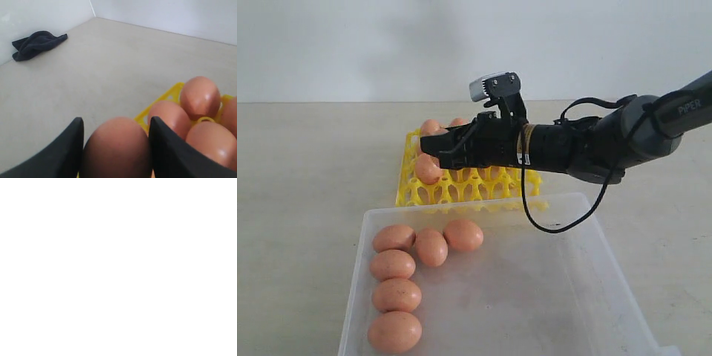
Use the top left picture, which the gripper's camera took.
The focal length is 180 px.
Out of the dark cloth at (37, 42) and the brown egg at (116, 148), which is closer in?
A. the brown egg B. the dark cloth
A. the brown egg
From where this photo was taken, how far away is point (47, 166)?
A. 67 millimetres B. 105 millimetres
A. 67 millimetres
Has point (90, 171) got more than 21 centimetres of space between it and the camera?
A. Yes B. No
B. No
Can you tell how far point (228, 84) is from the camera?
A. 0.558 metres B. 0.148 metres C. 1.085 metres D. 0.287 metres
D. 0.287 metres
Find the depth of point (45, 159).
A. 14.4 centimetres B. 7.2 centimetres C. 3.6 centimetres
B. 7.2 centimetres
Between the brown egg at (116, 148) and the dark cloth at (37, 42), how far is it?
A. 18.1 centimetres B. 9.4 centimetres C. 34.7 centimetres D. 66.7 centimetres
D. 66.7 centimetres
